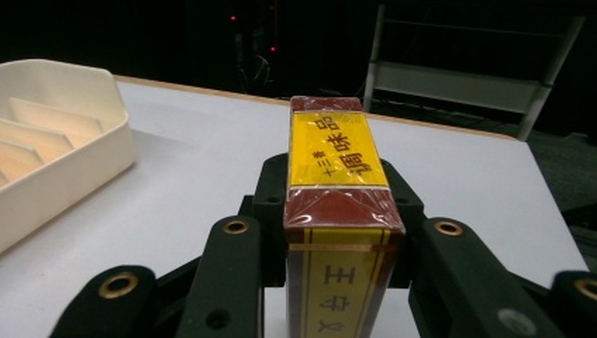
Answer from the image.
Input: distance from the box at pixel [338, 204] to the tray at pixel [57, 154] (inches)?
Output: About 11.0 inches
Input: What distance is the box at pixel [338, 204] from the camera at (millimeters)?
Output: About 75 millimeters
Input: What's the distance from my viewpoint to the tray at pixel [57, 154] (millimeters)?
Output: About 255 millimeters
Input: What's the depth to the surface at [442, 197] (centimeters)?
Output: About 27.9 centimeters
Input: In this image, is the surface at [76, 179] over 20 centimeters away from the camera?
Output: Yes
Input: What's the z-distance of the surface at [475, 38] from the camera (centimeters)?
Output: About 139.3 centimeters
